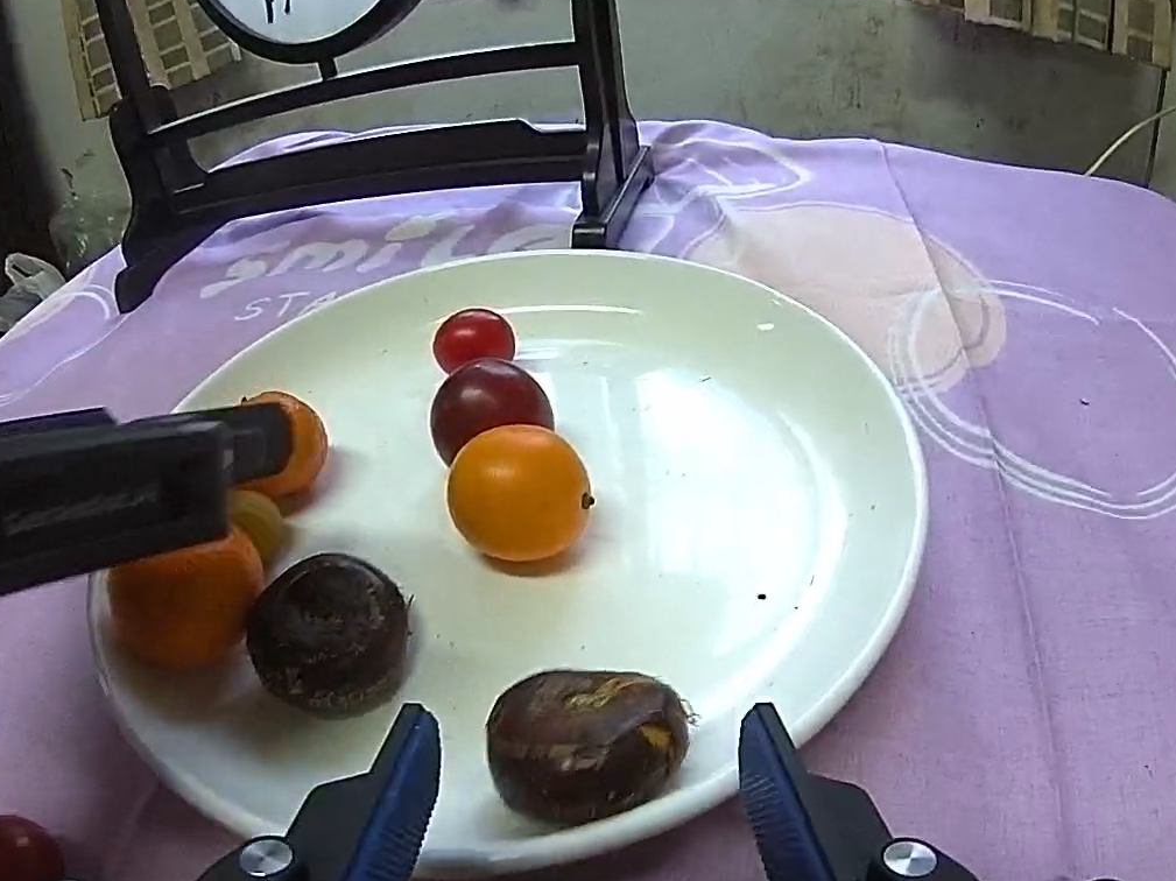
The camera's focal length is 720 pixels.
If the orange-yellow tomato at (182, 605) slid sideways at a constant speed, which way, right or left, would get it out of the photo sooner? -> Left.
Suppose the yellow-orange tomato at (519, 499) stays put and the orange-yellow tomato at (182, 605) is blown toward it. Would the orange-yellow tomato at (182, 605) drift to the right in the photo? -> Yes.
